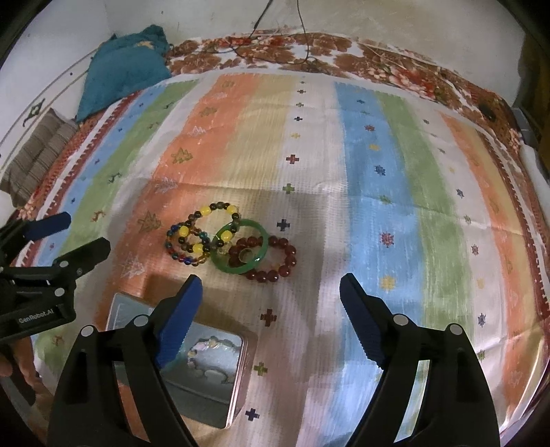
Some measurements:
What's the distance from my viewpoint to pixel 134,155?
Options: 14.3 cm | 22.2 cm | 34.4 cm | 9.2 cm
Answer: 34.4 cm
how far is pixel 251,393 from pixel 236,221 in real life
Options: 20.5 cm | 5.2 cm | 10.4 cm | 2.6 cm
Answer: 20.5 cm
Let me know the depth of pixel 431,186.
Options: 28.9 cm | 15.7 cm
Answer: 28.9 cm
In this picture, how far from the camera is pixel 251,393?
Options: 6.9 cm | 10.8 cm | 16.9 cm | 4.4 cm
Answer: 16.9 cm
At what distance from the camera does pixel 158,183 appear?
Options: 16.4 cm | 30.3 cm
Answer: 30.3 cm
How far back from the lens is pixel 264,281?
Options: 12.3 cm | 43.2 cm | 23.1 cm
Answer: 23.1 cm
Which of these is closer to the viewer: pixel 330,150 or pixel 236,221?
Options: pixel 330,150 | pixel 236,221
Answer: pixel 236,221
